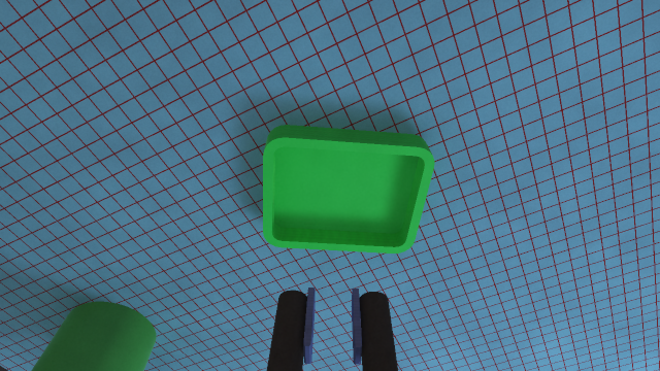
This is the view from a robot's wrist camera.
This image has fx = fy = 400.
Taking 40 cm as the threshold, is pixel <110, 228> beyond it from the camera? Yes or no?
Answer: no
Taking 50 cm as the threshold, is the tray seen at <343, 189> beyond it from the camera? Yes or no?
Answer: no
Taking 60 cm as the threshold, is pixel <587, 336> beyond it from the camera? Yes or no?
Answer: no
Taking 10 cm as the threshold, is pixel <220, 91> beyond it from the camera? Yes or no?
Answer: yes
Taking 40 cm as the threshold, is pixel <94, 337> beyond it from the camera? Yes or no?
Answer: no
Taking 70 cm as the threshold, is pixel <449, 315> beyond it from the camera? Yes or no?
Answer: no
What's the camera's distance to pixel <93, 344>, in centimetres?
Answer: about 26.5 cm
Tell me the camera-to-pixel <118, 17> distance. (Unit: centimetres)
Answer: about 19.1 cm
